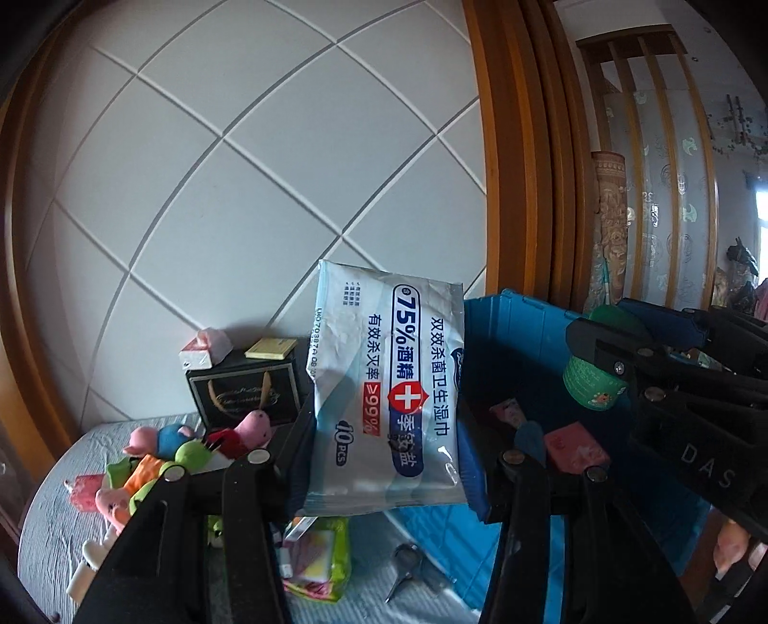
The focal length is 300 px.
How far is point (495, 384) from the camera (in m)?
0.666
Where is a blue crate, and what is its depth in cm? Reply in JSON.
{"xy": [516, 349], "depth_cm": 60.0}
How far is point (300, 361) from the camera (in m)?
0.775
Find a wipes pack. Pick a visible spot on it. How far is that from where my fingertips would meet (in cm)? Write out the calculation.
Where the fingertips would meet: at (382, 399), depth ~ 13.1 cm
Wipes pack: at (388, 336), depth ~ 10.6 cm
Forward = object depth - fingertip depth = 10.6 - 13.1 = -2.5 cm
Right of the fingertips ~ 0.2 cm
Down from the fingertips ~ -2.9 cm
Total distance = sqrt(forward**2 + right**2 + down**2) = sqrt((-2.5)**2 + 0.2**2 + (-2.9)**2) = 3.8 cm
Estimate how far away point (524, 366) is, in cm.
58.0
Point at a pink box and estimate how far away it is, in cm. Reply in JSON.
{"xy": [571, 447], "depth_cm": 36.7}
